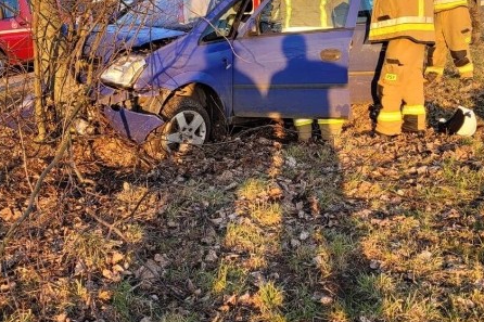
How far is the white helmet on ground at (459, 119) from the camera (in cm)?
543.8
